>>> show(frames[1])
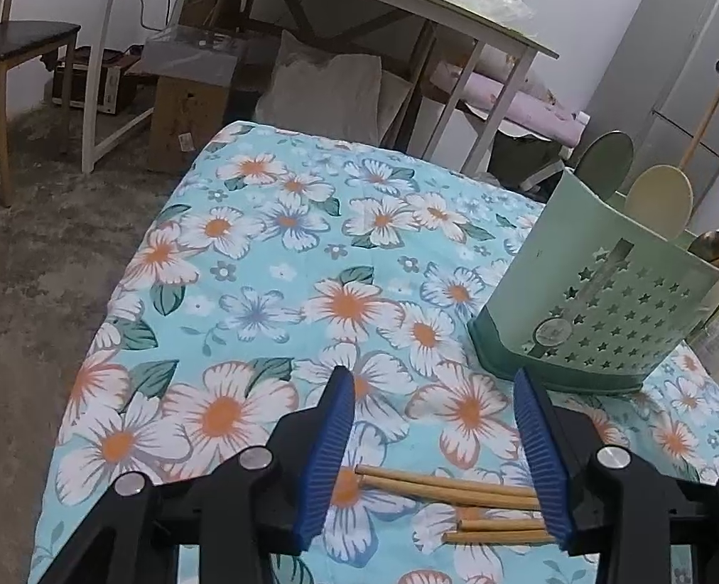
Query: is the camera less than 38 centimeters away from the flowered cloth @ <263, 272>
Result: yes
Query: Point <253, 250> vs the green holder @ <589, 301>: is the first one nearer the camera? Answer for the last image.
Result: no
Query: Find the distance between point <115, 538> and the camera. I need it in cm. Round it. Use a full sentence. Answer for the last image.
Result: The z-distance from the camera to point <115, 538> is 6 centimeters.
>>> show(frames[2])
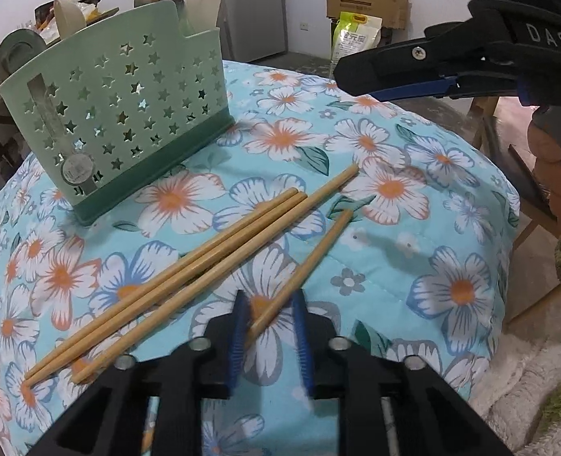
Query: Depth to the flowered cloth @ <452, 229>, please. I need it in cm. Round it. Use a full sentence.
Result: Relative to the camera, the flowered cloth @ <452, 229> sits at a depth of 14 centimeters.
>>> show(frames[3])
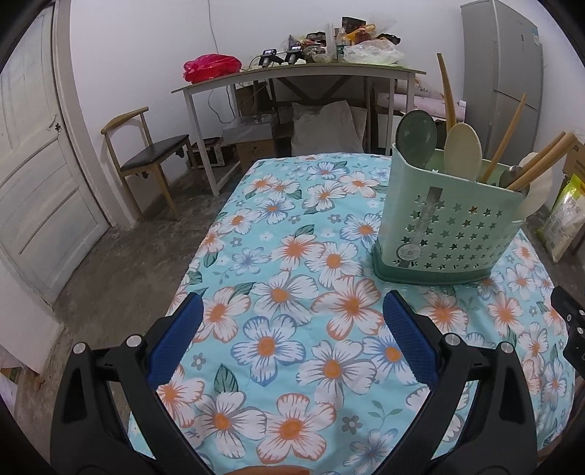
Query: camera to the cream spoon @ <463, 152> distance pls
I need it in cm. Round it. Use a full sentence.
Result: The distance from the camera to the cream spoon @ <463, 152> is 14 centimeters.
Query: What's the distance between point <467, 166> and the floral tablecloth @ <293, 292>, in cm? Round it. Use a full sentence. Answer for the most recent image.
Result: The 3D distance between point <467, 166> and the floral tablecloth @ <293, 292> comes to 21 centimeters.
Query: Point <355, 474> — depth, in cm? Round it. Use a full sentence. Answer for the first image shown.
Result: Judging by eye, point <355, 474> is 19 centimeters from the camera.
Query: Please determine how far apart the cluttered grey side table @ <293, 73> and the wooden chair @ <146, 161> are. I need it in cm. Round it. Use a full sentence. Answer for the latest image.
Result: The actual distance between the cluttered grey side table @ <293, 73> and the wooden chair @ <146, 161> is close to 86 centimeters.
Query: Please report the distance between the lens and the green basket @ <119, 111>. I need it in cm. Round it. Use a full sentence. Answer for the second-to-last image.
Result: The scene depth at the green basket @ <119, 111> is 14 centimeters.
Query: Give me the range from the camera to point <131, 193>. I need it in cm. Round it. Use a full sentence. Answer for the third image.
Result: The estimated depth of point <131, 193> from the camera is 113 centimeters.
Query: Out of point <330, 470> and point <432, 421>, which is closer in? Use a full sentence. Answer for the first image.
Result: Of point <330, 470> and point <432, 421>, the shallower in depth is point <330, 470>.
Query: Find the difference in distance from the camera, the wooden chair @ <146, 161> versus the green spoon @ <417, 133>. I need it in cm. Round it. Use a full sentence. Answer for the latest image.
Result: The wooden chair @ <146, 161> sits deeper in the scene than the green spoon @ <417, 133>, by 81 centimeters.
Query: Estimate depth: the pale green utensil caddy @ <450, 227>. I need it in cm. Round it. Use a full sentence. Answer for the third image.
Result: The range from the camera to the pale green utensil caddy @ <450, 227> is 17 centimeters.
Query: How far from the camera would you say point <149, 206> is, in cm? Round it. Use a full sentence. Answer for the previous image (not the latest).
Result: The distance from the camera to point <149, 206> is 16 centimeters.
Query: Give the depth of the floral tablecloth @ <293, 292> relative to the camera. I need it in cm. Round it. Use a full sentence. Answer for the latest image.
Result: The distance between the lens and the floral tablecloth @ <293, 292> is 22 centimeters.
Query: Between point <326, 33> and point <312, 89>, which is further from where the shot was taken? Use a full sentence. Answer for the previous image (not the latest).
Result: Between point <312, 89> and point <326, 33>, the greater distance from the camera belongs to point <326, 33>.
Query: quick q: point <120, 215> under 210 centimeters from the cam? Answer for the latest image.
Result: yes
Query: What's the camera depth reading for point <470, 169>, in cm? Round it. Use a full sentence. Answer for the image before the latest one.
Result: From the lens, point <470, 169> is about 18 centimeters away.
